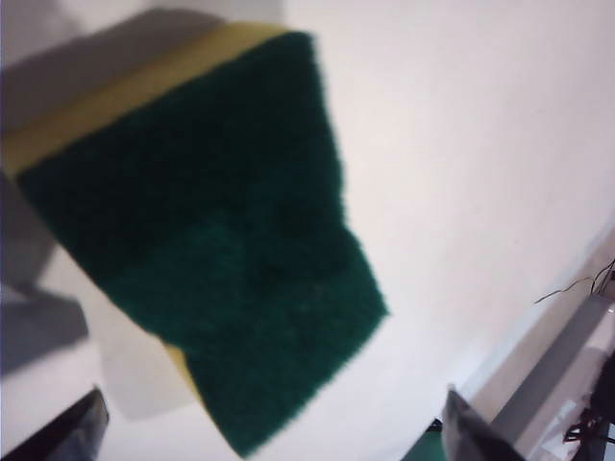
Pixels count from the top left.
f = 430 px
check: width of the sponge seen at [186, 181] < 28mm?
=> no
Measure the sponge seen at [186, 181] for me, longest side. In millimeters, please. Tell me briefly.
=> It comes to about 104mm.
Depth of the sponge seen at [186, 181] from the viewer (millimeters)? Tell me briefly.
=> The sponge seen at [186, 181] sits about 94mm away.
